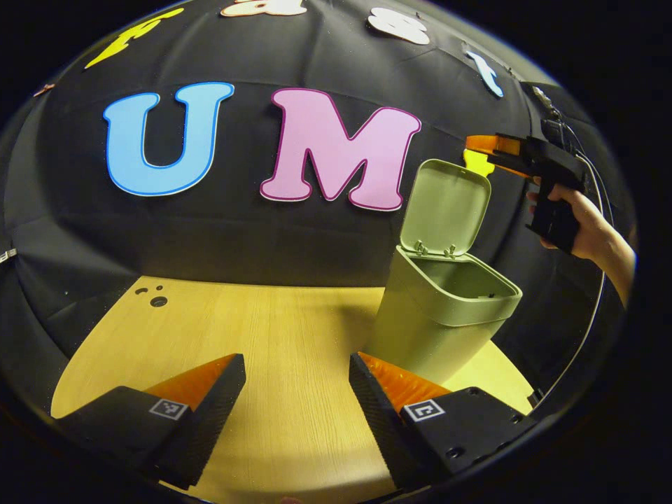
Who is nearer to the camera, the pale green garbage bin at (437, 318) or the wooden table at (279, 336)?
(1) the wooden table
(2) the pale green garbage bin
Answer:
2
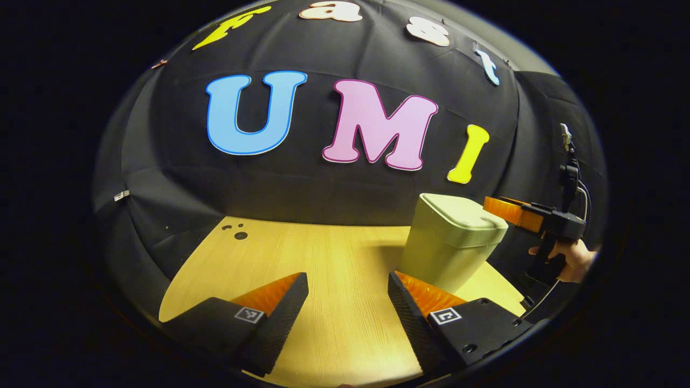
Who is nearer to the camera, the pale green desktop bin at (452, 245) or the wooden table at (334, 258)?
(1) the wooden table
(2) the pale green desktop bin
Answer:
2
